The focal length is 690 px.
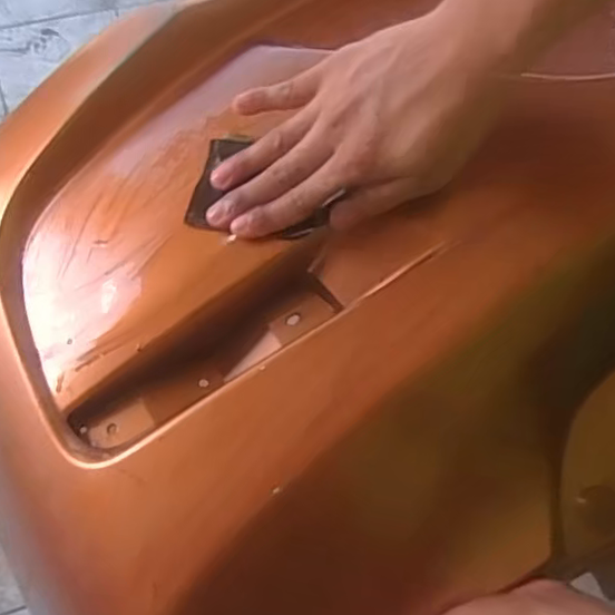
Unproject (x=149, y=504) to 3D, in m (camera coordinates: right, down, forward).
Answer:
(-0.089, 0.111, 0.378)

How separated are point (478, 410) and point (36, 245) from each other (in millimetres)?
315

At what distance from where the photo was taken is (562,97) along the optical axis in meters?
0.457

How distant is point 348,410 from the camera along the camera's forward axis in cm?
38.9

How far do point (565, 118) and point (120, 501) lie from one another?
0.346m

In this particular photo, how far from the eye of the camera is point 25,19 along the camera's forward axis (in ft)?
5.325

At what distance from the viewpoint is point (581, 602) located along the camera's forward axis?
397mm

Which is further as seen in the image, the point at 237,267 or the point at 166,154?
the point at 166,154

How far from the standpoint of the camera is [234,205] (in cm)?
42.4

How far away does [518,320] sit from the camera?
0.421m

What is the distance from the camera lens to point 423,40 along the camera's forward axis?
0.387 m

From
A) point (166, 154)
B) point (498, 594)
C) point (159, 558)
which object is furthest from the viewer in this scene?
point (166, 154)

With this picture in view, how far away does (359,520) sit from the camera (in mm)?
392

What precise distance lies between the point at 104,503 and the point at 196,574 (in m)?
0.067

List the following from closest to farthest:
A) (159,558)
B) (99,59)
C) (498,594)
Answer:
(159,558) < (498,594) < (99,59)

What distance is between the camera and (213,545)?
1.215 ft

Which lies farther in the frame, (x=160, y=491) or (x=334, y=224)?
(x=334, y=224)

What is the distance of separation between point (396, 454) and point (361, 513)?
0.038 meters

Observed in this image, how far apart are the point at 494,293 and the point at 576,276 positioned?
2.10 inches

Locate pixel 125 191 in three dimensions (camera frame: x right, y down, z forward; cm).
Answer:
(-12.7, -8.1, 47.5)

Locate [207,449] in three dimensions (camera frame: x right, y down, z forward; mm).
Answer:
(-56, 80, 381)

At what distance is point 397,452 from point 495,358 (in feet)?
0.262
